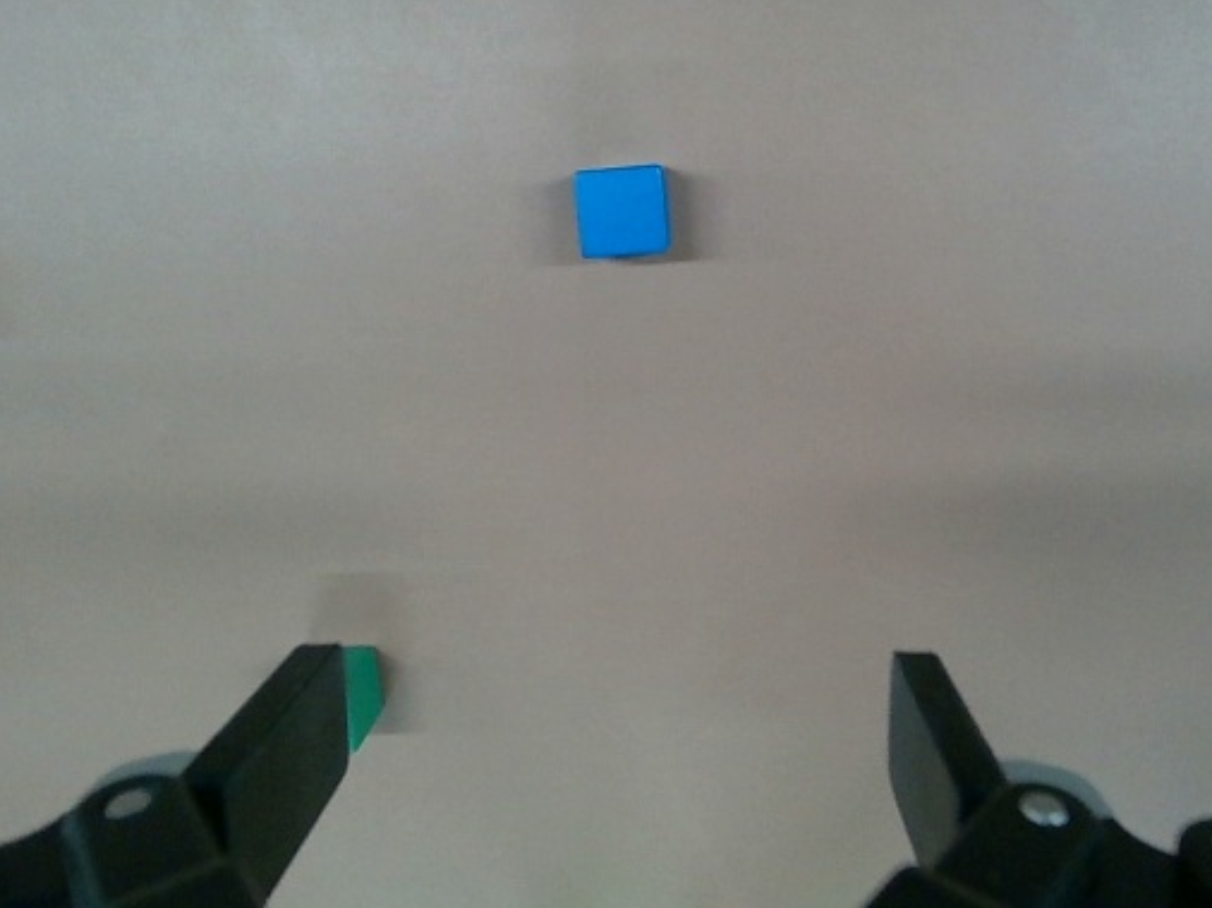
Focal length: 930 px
[INFO] width across the small bright blue matte cube: 5.0 centimeters.
[INFO] depth at the small bright blue matte cube: 51.9 centimeters.
